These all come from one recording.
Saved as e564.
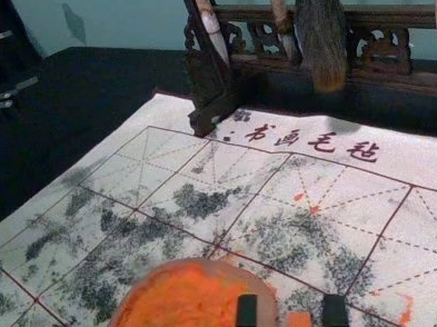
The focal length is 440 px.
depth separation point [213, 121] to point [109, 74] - 23 centimetres
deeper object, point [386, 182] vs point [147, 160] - point [147, 160]
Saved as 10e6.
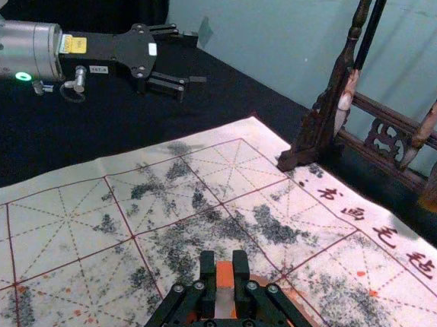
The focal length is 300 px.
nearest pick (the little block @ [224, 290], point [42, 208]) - the little block @ [224, 290]
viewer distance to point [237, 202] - 33 centimetres
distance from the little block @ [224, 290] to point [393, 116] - 24 centimetres
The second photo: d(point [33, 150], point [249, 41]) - 44 centimetres
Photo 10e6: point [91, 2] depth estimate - 78 centimetres
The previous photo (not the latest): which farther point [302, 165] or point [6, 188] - point [6, 188]
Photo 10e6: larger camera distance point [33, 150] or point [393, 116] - point [33, 150]
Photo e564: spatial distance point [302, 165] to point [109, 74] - 42 centimetres
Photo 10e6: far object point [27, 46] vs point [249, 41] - point [249, 41]
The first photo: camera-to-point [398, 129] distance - 32 centimetres
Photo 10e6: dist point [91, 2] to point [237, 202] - 74 centimetres
